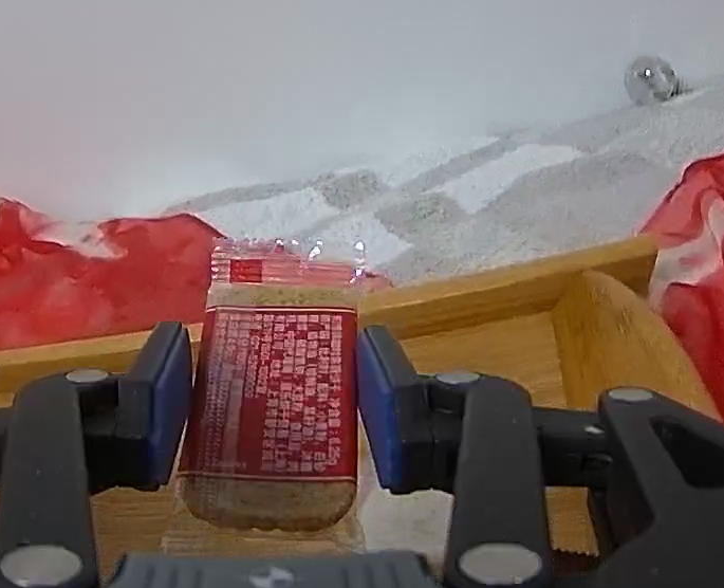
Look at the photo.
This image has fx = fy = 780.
What is the depth value of the surface at x=274, y=131?
Answer:
The depth is 532 mm.
Let me know the depth of the surface at x=648, y=562.
Answer:
The camera is 62 mm from the surface at x=648, y=562.
is the red-wrapped cracker bar @ x=275, y=407 closer than 80 mm to the camera
Answer:
No.
Under 200 mm from the camera, the surface at x=36, y=96?
Answer:
No.
Given the surface at x=329, y=420 and the surface at x=544, y=125, return the one closer to the camera.
Answer:
The surface at x=329, y=420.
In this photo, does the surface at x=337, y=141 lie less than 200 mm from the point the shot was taken from?
Answer:
No.
